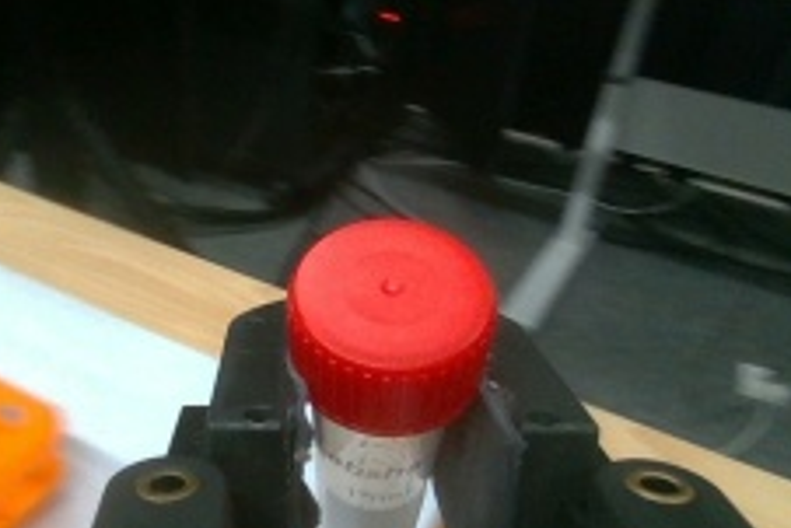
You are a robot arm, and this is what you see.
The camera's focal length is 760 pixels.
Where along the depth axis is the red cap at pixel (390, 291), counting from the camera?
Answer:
3.1 inches.
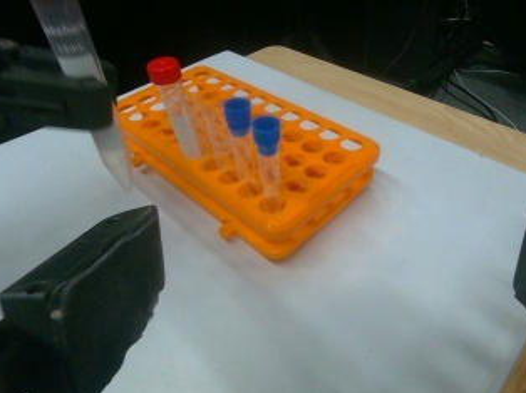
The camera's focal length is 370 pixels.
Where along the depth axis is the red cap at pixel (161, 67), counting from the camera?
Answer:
9.3 inches.
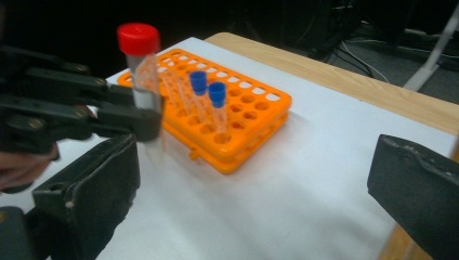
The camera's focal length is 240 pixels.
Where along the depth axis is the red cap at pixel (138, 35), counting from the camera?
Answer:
5.0 inches.
